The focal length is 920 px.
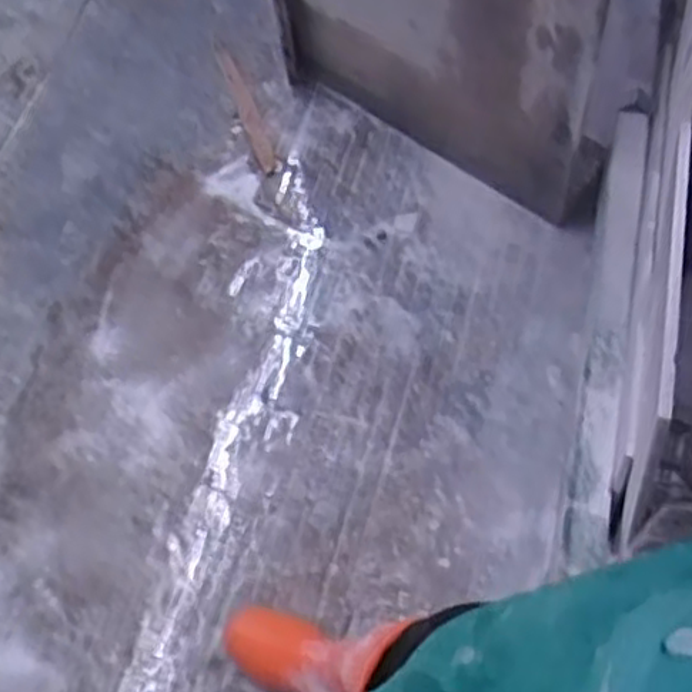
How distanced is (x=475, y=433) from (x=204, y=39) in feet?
2.85

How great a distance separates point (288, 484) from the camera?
1288mm

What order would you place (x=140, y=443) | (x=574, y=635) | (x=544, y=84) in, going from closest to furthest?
(x=574, y=635), (x=544, y=84), (x=140, y=443)

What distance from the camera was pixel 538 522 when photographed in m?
1.22

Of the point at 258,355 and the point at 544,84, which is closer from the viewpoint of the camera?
the point at 544,84

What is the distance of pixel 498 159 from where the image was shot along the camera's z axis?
1.42 m

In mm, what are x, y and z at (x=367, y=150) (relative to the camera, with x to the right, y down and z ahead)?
(36, -331, 1531)

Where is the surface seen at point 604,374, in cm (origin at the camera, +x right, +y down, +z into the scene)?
(31.6, 3.4, 112.7)

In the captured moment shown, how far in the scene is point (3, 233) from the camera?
4.886 ft

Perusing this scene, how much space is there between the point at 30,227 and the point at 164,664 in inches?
28.40

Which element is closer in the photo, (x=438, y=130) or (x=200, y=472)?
(x=200, y=472)

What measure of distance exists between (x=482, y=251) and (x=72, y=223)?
0.67 metres

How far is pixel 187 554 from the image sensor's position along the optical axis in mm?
1248

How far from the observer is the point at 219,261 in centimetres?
142.9

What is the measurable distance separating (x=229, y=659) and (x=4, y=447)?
44.3cm

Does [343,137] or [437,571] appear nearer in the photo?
[437,571]

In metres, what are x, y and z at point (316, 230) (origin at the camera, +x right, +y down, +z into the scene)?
(-0.048, -0.187, 1.475)

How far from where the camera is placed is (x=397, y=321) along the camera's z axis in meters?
1.40

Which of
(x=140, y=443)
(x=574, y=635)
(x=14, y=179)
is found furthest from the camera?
(x=14, y=179)

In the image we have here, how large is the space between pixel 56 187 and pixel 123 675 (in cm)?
78.2

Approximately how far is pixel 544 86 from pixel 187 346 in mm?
635

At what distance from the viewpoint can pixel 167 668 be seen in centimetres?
117.6

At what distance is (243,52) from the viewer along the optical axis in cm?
160.9
